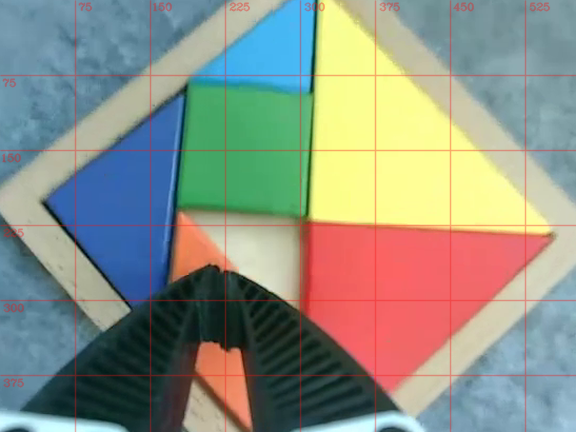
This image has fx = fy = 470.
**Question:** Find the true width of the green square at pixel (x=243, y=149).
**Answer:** about 35 mm

